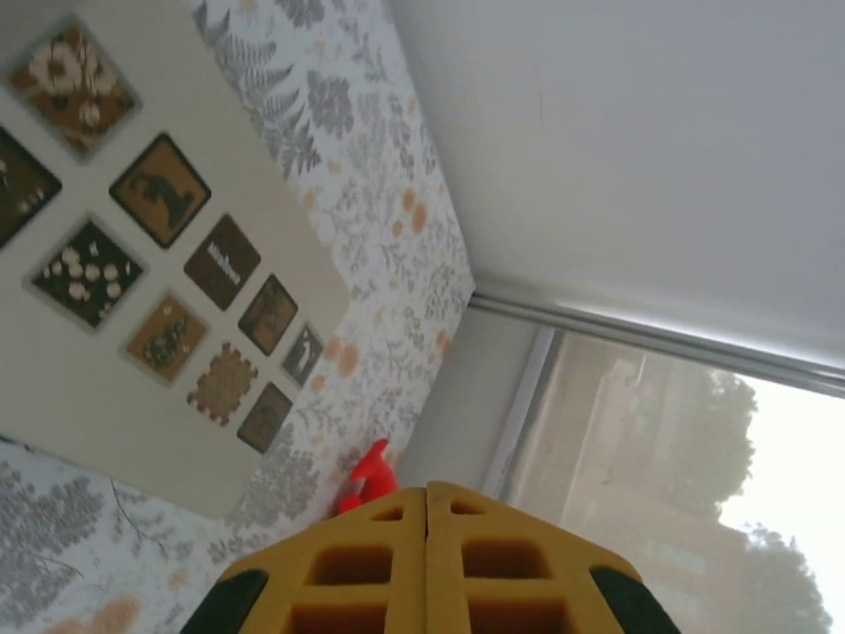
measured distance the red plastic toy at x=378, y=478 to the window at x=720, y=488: 52.5 centimeters.
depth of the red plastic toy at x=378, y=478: 62.9 centimeters.
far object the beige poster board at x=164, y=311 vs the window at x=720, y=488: The window.
